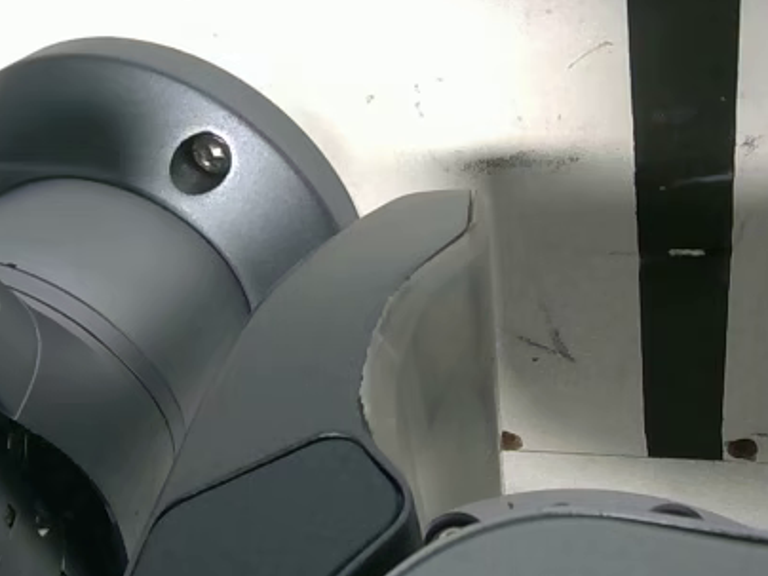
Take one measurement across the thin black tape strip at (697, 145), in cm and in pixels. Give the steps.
Actual size ≈ 2.0 cm
Edge pixels: (633, 143), (734, 147)
Apparent size = sqrt((734 - 633)^2 + (147 - 143)^2) = 101 px
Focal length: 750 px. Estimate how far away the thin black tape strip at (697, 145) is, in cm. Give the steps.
Distance = focal length * actual size / apparent size = 750 * 2.0 / 101 = 14.9 cm
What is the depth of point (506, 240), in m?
0.17
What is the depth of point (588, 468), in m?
0.21
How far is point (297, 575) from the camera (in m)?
0.06
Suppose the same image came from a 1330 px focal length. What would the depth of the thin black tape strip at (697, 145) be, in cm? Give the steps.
Distance = focal length * actual size / apparent size = 1330 * 2.0 / 101 = 26.3 cm
